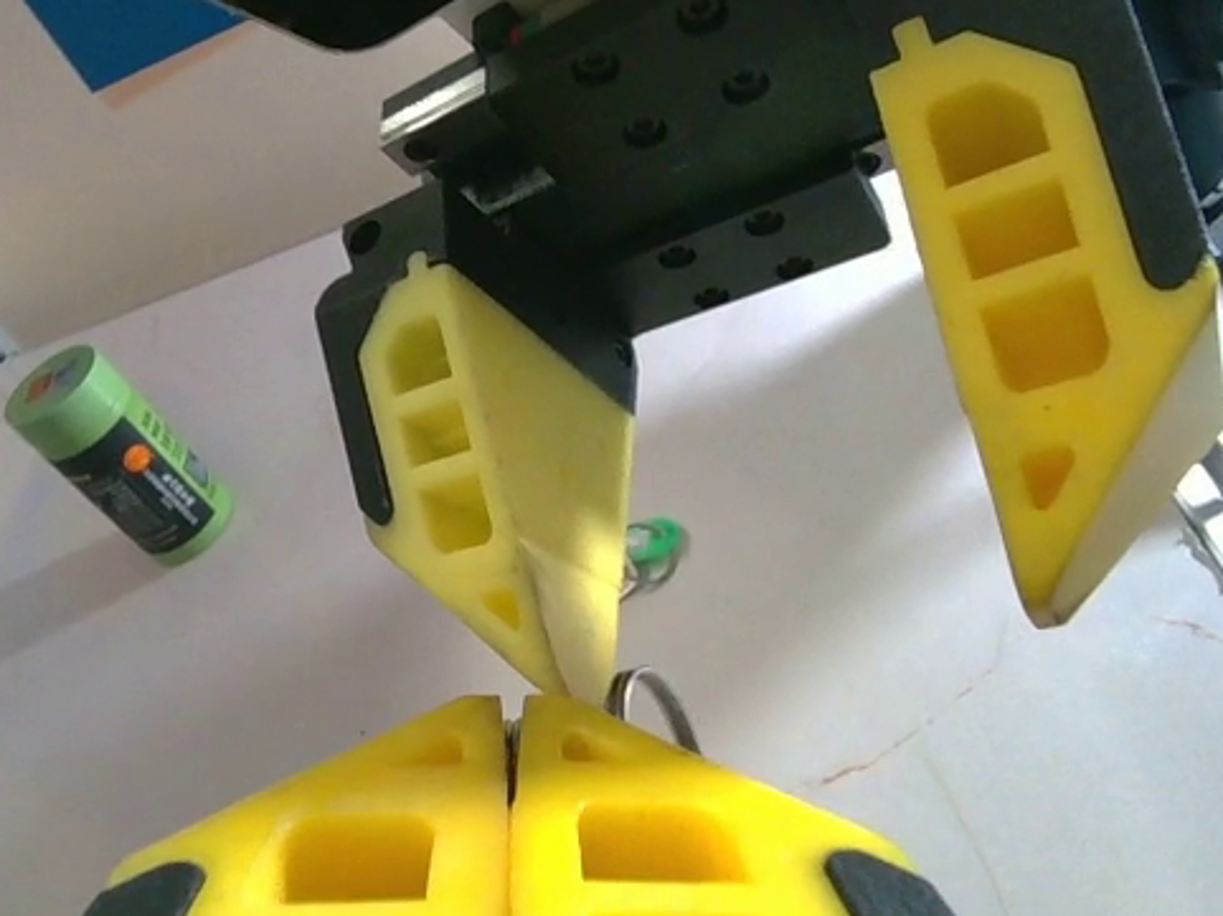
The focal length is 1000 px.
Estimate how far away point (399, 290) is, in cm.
14.6
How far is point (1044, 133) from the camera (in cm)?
10.5
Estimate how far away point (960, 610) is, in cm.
30.9
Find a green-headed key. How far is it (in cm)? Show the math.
Location: (650, 539)
Edge pixels: (654, 589), (659, 518)
Size in pixels = √((659 − 654)² + (589 − 518)²) = 71 px
Actual size ≈ 2.7 cm
Distance from the camera = focal length × actual size ÷ size in pixels = 1000 × 2.7 ÷ 71 = 38.0 cm
